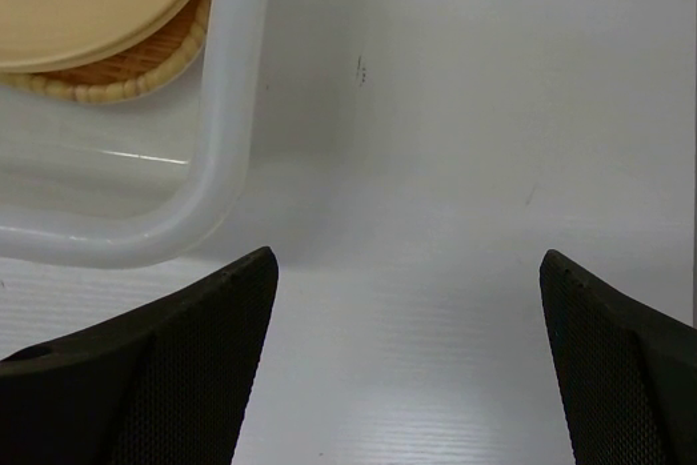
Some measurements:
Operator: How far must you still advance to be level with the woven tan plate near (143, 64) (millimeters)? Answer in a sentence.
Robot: Depth-wise, along the approach, the woven tan plate near (143, 64) lies in front of the fingers by 149 millimeters.
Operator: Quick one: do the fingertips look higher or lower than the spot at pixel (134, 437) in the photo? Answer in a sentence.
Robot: The fingertips are higher in the photo.
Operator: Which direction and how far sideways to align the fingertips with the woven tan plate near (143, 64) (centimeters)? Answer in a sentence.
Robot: Measured sideways from the fingers, the position of the woven tan plate near (143, 64) is 14.7 centimeters left.
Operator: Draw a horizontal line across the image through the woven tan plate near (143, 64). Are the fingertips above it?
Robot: No.
